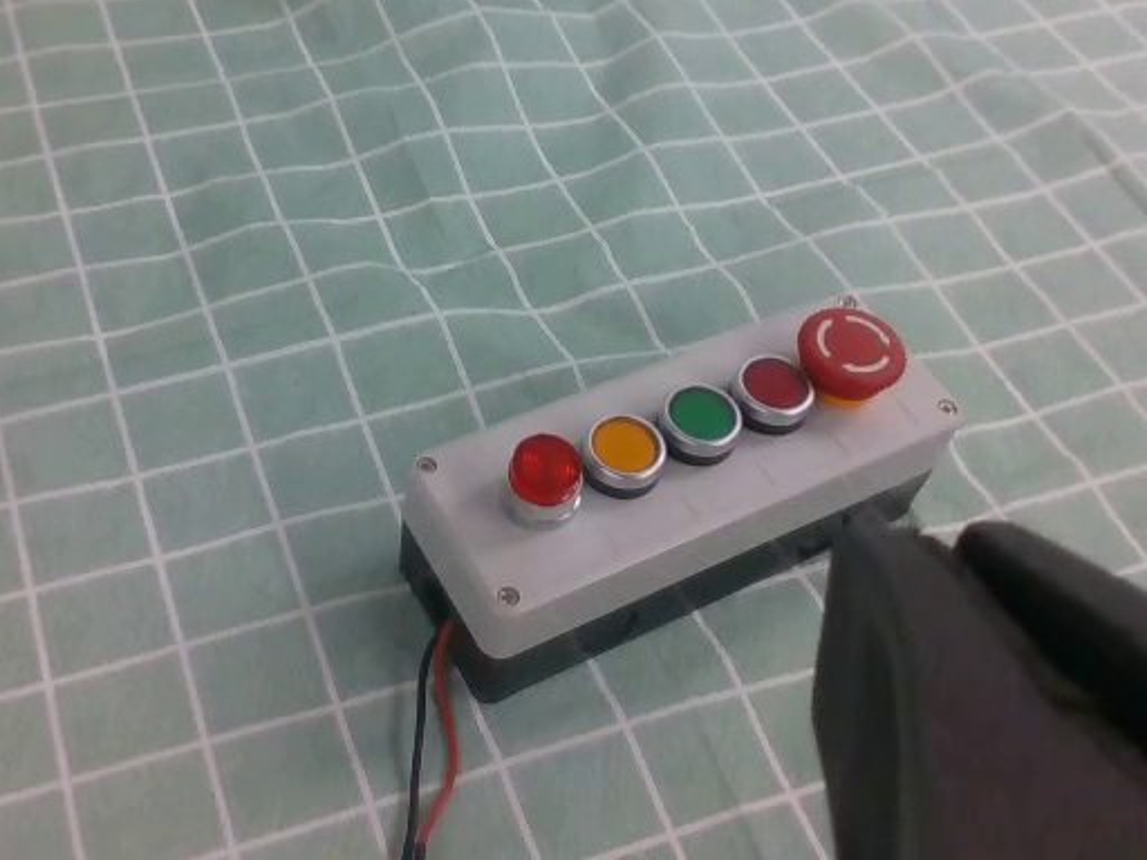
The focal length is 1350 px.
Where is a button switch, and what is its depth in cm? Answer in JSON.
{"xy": [850, 350], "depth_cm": 50.1}
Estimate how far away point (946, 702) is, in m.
0.086
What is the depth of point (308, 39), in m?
0.726
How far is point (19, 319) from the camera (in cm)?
59.1
